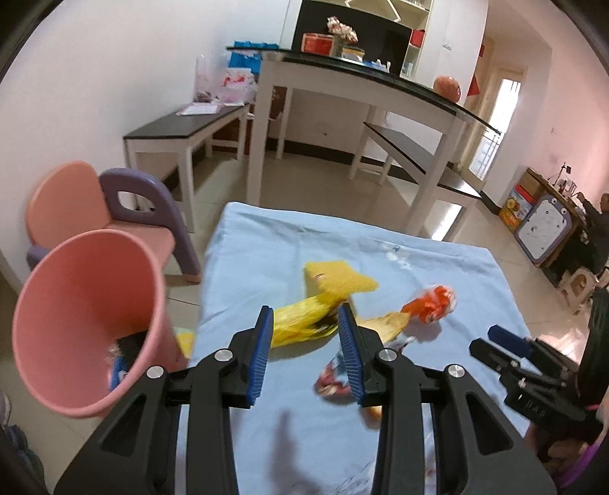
Find the distance between pixel (252,226) and pixel (216,115). Answer in metres. Just the number.
0.90

How far away does pixel (216,115) sit from the point where this was shot? Answer in metres. Just the number.
0.89

Find the depth of pixel (318,223). Answer in metres. Just the number.
0.33

Give the depth of pixel (249,85) relative to the camera. Answer in metres. Just the number.
1.12

How much distance separates the camera from pixel (306,368)? Answer in metres. Just the number.
0.20

